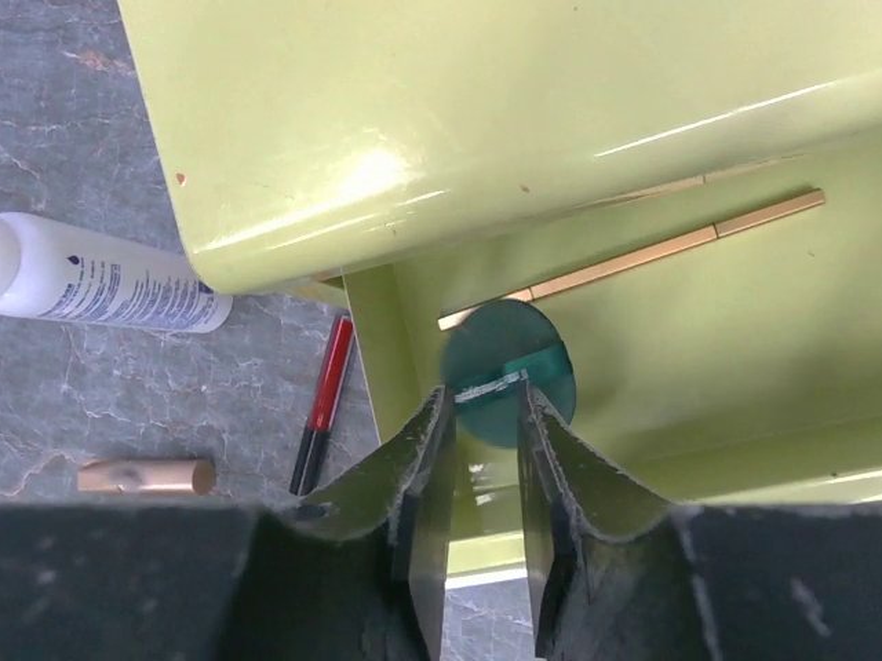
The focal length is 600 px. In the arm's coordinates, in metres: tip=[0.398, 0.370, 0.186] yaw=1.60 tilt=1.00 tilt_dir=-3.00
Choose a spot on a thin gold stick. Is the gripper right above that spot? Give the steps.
Thin gold stick: at (682, 247)
Spot straight below the gripper: (514, 397)
Error right in the picture ≈ 0.062 m
Error up in the picture ≈ 0.057 m
Picture right, in the arm's axes = (cos(yaw), sin(yaw)) = (cos(1.60), sin(1.60)) = (-0.029, 1.000)
Picture up, in the arm's axes = (-sin(yaw), cos(yaw)) = (-1.000, -0.029)
Move = error right * picture right + error up * picture up = 0.062 * (-0.029, 1.000) + 0.057 * (-1.000, -0.029) = (-0.059, 0.060) m
Target = tip + move = (0.398, 0.370) + (-0.059, 0.060) = (0.339, 0.430) m
Distance to move = sqrt((-0.059)^2 + 0.060^2) = 0.084 m
Lined up (within 0.02 m)? 0.084 >= 0.02, so no
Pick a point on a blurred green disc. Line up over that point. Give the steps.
Blurred green disc: at (510, 369)
Spot straight below the gripper: (514, 397)
Error right in the picture ≈ -0.002 m
Error up in the picture ≈ 0.009 m
Picture right, in the arm's axes = (cos(yaw), sin(yaw)) = (cos(1.60), sin(1.60)) = (-0.029, 1.000)
Picture up, in the arm's axes = (-sin(yaw), cos(yaw)) = (-1.000, -0.029)
Move = error right * picture right + error up * picture up = -0.002 * (-0.029, 1.000) + 0.009 * (-1.000, -0.029) = (-0.009, -0.002) m
Target = tip + move = (0.398, 0.370) + (-0.009, -0.002) = (0.389, 0.368) m
Distance to move = sqrt((-0.009)^2 + (-0.002)^2) = 0.009 m
Lined up before moving (within 0.02 m)? 0.009 < 0.02, so yes
